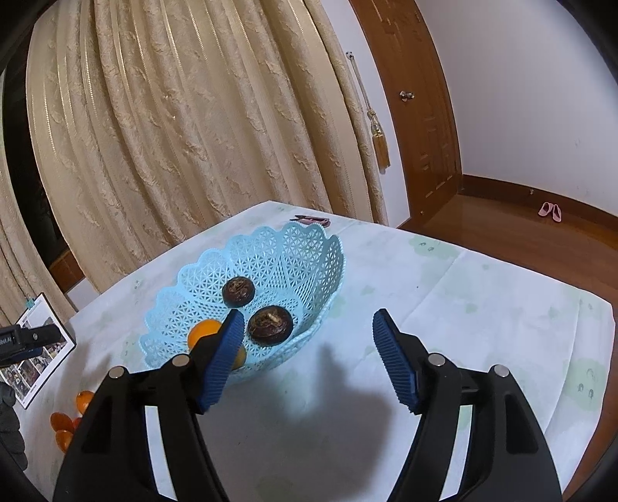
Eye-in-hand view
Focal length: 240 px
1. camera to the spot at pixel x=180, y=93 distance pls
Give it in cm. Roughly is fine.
About 49 cm from the camera.
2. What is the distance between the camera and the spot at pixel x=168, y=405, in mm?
It's 50 mm away.
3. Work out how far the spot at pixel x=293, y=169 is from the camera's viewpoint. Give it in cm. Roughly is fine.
Maybe 84 cm.
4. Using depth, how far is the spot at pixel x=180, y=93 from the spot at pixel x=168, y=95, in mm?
Approximately 45 mm.
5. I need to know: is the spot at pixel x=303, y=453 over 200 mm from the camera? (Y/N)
N.
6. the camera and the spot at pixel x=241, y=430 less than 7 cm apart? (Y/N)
N.
